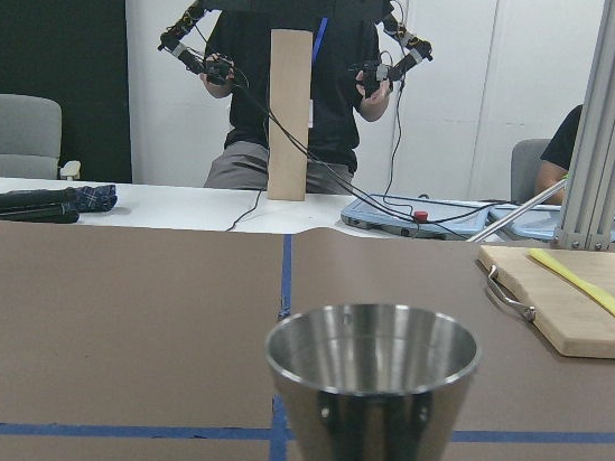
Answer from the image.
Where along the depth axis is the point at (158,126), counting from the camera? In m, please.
I'd estimate 2.48 m.

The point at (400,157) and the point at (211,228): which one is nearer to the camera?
That's the point at (211,228).

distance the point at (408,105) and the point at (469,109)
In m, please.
About 0.30 m, straight-line.

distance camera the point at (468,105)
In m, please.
The camera is 2.52 m from the point at (468,105).

